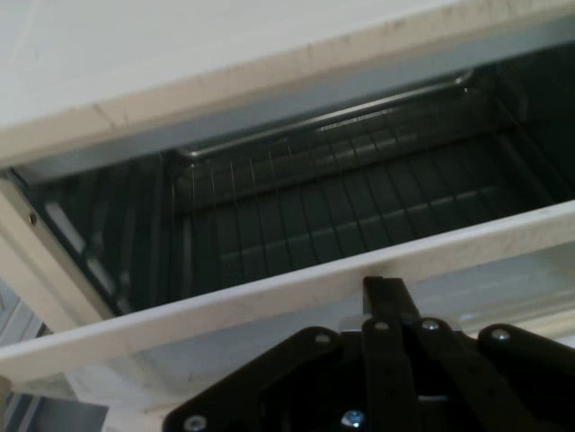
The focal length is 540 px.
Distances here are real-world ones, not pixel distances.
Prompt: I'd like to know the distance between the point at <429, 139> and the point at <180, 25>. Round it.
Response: 39 cm.

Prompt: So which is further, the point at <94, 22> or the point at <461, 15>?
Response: The point at <94, 22>.

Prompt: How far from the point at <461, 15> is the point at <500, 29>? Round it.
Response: 2 cm.

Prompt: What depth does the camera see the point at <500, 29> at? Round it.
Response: 24 cm.

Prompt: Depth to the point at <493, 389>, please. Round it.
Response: 11 cm.

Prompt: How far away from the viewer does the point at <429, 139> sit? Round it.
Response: 61 cm.

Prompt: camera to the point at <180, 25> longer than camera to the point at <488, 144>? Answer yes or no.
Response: No.

